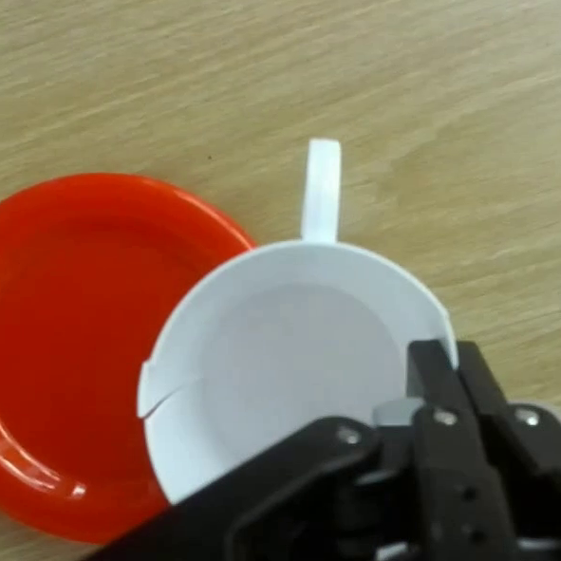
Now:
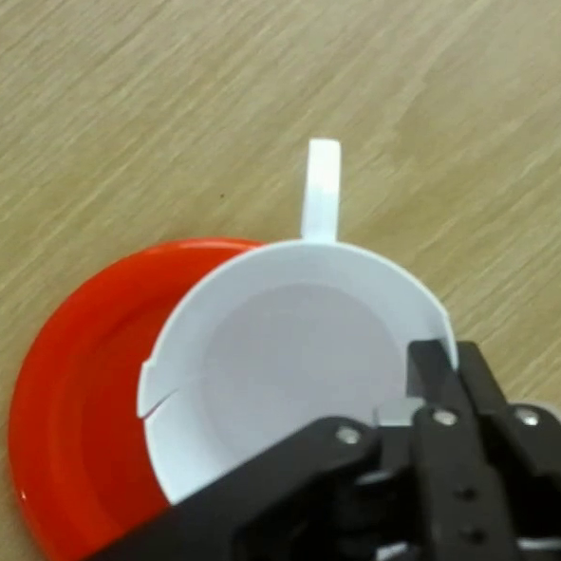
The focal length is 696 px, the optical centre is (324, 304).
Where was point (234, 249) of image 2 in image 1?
[195, 207]
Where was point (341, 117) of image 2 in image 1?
[346, 133]
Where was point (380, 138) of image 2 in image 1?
[373, 166]
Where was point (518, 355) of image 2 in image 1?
hidden
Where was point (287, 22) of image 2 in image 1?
[334, 29]
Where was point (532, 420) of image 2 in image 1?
on the gripper
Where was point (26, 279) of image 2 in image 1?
[9, 155]
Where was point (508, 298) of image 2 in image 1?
hidden
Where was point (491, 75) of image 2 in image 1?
[502, 154]
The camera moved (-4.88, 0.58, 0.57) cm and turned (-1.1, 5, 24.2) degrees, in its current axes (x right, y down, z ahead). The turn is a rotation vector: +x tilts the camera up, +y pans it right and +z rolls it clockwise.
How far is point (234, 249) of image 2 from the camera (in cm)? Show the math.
Match in image 1: (195, 207)
Lens distortion: small
With the camera's turn undone = (195, 207) rotated by (1.1, -5, -24.2) degrees = (100, 267)
Disparity in x = 100 - 234 = -134 px
Pixels from centre = 100 - 324 = -224 px
Depth = (focal length * move right - pixels from centre * move ahead) / disparity = (696 * (-4.88) - (-224) * 0.57) / (-134) = (-3396.48 - (-127.68)) / (-134) = -3268.8 / (-134) = 24.4 cm
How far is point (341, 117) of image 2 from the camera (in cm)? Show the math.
Match in image 1: (346, 133)
Lens distortion: small
With the camera's turn undone = (346, 133) rotated by (1.1, -5, -24.2) degrees = (211, 137)
Disparity in x = 211 - 341 = -130 px
Pixels from centre = 211 - 324 = -113 px
Depth = (focal length * move right - pixels from centre * move ahead) / disparity = (696 * (-4.88) - (-113) * 0.57) / (-130) = (-3396.48 - (-64.41)) / (-130) = -3332.07 / (-130) = 25.6 cm
